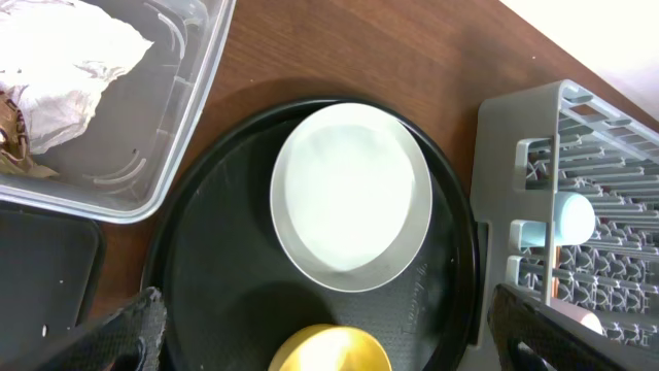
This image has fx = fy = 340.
what's the side-to-side gap from the fingers to the brown wrapper
Use a full sentence.
The left/right gap between the gripper fingers and the brown wrapper measures 19.0 centimeters to the left.

The brown wrapper: how far in front of the fingers, along the direction the hand points? Use a full sentence.
Moving straight along its axis, the tool tip reaches the level of the brown wrapper after 11.5 centimeters.

How much farther forward along the gripper's axis is the white napkin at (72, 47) than the fingertips? Use a full sentence.
In the pointing direction, the distance still to close between the jaws and the white napkin is 17.1 centimeters.

